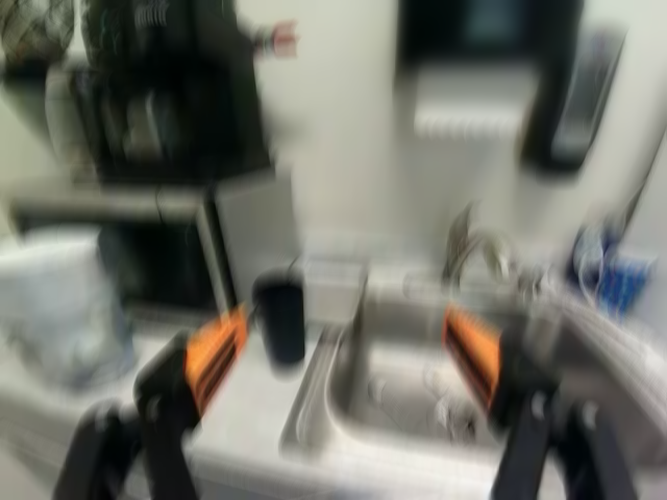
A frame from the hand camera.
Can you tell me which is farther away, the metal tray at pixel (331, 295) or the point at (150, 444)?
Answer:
The metal tray at pixel (331, 295).
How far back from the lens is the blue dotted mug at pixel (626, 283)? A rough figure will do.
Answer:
555 millimeters.
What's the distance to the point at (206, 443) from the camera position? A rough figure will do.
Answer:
365 millimeters.
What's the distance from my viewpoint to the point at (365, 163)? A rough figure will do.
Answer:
726 millimeters.
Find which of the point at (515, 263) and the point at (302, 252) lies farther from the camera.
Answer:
The point at (302, 252).
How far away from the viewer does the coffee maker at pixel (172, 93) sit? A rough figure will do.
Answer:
483 millimeters.
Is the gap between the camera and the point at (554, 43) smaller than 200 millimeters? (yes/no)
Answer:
No.
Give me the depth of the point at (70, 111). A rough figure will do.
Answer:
507 millimeters.
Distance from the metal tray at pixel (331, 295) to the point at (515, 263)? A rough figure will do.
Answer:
431 millimeters.
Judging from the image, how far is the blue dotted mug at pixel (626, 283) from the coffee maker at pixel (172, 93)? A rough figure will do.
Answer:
1070 millimeters.
